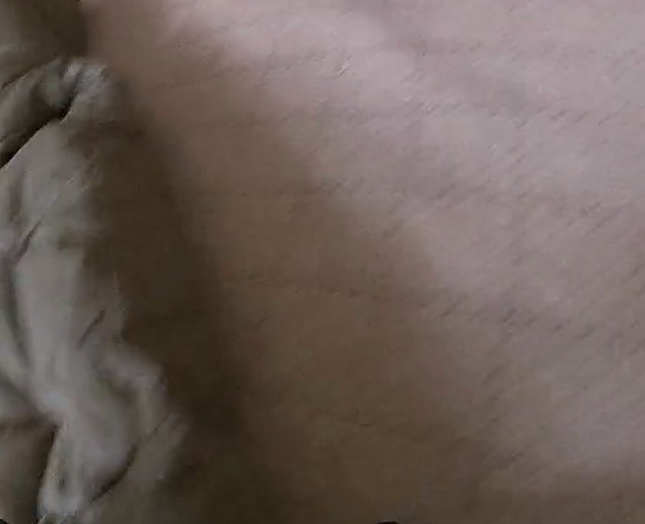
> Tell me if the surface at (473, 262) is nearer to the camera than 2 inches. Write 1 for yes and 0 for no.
0
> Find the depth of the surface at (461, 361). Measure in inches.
Roughly 4.9 inches
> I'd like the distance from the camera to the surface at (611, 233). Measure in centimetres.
Roughly 12.4 centimetres
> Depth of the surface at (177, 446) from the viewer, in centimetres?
Roughly 9.2 centimetres
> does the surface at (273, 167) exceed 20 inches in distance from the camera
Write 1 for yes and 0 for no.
0
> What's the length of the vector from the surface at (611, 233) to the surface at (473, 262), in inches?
Roughly 1.6 inches
